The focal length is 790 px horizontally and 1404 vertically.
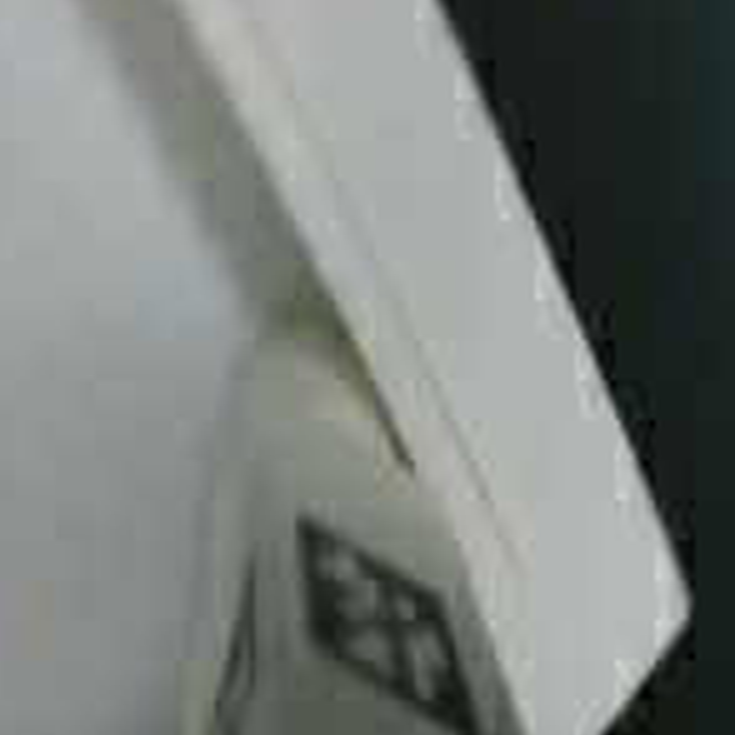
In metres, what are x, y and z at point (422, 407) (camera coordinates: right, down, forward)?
(0.009, 0.004, 0.124)

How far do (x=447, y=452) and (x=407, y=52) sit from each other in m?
0.035

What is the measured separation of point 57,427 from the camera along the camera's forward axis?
0.142 metres

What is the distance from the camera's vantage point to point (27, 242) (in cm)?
13.6

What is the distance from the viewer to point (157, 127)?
135mm

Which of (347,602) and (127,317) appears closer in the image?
(347,602)

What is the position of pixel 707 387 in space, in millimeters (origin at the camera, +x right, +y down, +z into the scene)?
(67, 2, 164)

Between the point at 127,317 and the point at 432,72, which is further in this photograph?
the point at 127,317

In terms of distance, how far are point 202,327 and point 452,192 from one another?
5.0 cm

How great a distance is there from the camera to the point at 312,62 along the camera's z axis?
0.112m

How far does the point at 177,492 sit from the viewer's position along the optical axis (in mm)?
147

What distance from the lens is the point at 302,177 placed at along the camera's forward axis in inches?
4.52

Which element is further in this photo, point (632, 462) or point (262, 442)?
point (632, 462)

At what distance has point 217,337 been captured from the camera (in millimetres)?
143

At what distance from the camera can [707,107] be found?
0.154 metres

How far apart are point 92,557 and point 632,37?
0.114 m

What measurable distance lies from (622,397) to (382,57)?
7.3 cm

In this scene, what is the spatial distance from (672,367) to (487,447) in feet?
0.179

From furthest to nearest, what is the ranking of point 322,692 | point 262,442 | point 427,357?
point 427,357 → point 262,442 → point 322,692

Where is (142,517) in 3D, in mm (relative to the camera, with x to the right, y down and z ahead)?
(-43, 16, 147)

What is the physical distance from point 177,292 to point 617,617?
82 mm

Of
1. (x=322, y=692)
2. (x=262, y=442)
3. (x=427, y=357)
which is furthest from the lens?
(x=427, y=357)

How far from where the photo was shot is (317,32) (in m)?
0.112
